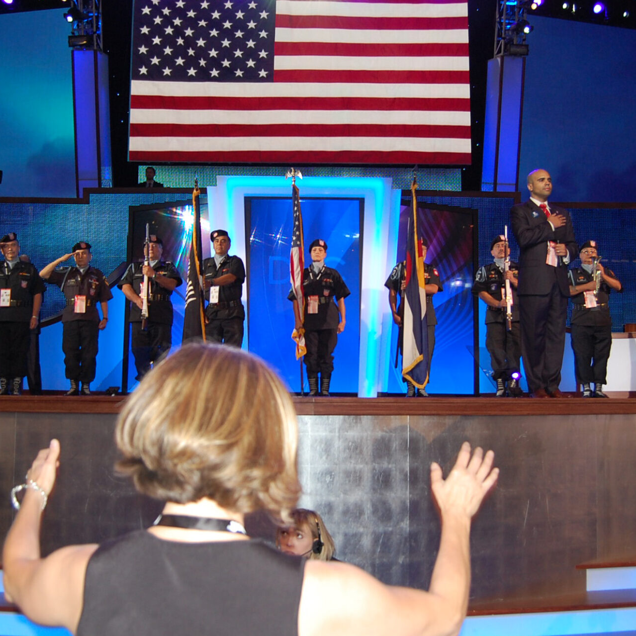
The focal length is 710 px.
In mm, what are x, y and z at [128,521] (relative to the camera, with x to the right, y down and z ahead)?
(-1067, 1142, 3972)

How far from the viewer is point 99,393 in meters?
7.48

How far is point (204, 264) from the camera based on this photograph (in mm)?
6399

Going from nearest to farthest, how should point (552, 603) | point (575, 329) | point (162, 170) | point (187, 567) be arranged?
point (187, 567) < point (552, 603) < point (575, 329) < point (162, 170)

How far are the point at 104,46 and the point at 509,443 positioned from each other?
24.9ft

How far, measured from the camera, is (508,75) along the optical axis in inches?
343

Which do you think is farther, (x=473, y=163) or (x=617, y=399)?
(x=473, y=163)

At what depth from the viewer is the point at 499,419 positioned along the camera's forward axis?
4077 millimetres

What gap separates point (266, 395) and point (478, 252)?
7.62 m

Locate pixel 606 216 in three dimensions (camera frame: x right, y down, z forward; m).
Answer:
(3.45, -1.21, 8.46)

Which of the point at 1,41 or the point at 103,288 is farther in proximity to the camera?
the point at 1,41

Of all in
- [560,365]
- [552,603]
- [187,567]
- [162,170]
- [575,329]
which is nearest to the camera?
[187,567]

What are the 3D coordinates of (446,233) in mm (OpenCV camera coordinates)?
(1496, -984, 8225)

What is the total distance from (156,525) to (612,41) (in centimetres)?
1232

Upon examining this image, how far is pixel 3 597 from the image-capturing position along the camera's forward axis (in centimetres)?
380

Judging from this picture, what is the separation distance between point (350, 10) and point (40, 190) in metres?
5.80

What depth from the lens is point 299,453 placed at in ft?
13.2

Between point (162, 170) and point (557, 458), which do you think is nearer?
point (557, 458)

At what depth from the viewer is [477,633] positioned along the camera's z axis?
11.9ft

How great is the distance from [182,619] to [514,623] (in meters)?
3.26

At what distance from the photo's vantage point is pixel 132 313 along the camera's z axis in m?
6.41

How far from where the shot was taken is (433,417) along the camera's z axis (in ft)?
13.3

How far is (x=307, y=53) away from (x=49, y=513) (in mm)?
6377
